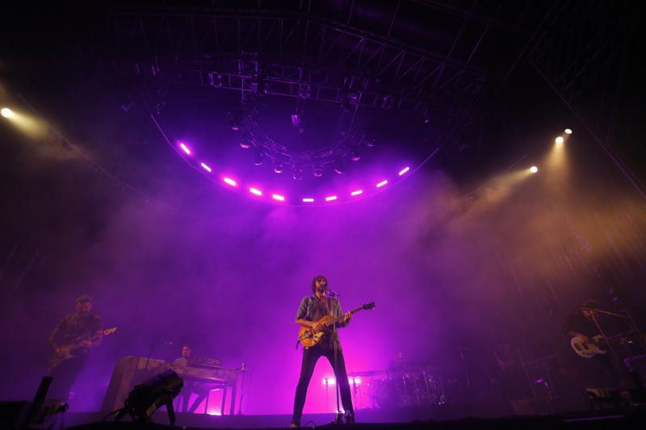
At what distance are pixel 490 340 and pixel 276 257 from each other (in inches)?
315

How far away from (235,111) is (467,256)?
9121 mm

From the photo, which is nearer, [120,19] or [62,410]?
[62,410]

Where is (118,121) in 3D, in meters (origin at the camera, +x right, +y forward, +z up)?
(-5.13, 7.47, 2.35)

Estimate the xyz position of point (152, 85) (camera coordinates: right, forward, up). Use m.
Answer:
(-3.91, 6.83, 2.98)

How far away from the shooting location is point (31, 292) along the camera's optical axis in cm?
709

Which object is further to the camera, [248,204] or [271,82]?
[248,204]

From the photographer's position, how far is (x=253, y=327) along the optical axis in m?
10.7

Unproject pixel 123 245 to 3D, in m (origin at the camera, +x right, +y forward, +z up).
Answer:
(-6.13, 9.17, -0.94)

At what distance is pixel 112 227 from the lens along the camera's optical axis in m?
9.02

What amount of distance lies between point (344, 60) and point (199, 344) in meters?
9.53

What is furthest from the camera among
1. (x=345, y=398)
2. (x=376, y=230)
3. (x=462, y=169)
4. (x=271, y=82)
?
(x=376, y=230)

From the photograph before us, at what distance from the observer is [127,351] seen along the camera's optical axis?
27.9 feet

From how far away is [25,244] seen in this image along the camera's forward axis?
7023 mm

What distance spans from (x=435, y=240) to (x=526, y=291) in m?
3.26

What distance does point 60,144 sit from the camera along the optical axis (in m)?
7.32

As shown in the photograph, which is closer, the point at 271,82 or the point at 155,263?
the point at 271,82

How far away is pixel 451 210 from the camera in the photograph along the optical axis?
10812 mm

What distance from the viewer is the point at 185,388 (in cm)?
668

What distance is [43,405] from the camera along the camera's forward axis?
8.28ft

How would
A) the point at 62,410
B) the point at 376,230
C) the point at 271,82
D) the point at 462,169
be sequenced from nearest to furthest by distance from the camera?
the point at 62,410 → the point at 271,82 → the point at 462,169 → the point at 376,230

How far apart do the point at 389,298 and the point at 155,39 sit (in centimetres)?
1055

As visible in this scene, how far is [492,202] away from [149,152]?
1090 cm
